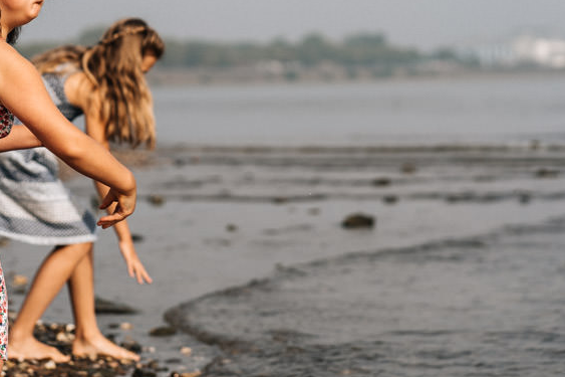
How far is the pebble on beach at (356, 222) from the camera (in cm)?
1075.0
